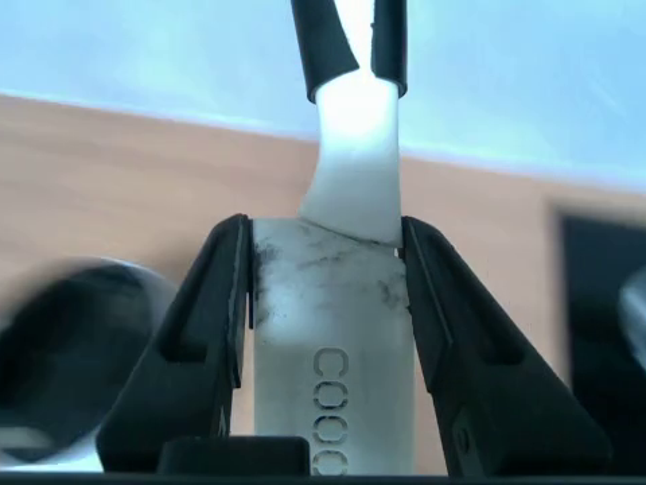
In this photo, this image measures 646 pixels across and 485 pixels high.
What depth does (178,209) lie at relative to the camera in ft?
2.117

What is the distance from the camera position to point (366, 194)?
5.38 inches

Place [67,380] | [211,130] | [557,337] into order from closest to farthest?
[67,380] < [557,337] < [211,130]

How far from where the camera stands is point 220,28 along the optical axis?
0.603 m

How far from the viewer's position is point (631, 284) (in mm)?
545

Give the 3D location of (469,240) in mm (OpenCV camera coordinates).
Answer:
(193, -3, 599)

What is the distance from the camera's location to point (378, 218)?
136 mm

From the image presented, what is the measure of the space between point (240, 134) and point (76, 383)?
1.784 feet

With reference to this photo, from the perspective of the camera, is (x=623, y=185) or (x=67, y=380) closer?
(x=67, y=380)

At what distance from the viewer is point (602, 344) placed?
502 mm

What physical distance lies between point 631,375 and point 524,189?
0.284 metres

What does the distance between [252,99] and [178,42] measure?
13.4 cm

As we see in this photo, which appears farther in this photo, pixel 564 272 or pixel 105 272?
pixel 564 272

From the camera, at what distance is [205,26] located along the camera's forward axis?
60.5cm

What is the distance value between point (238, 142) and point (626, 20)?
0.540 metres

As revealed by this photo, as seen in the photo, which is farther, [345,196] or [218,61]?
[218,61]

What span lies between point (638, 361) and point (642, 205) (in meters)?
0.255

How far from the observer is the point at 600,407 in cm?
45.9

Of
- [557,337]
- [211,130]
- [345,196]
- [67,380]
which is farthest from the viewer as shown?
[211,130]

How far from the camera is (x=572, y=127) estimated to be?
0.599m

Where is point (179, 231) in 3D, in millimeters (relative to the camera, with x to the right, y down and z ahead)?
(-206, -17, 617)

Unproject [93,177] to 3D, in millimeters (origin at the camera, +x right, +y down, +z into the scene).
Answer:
(-380, -108, 699)

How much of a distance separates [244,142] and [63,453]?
576 mm
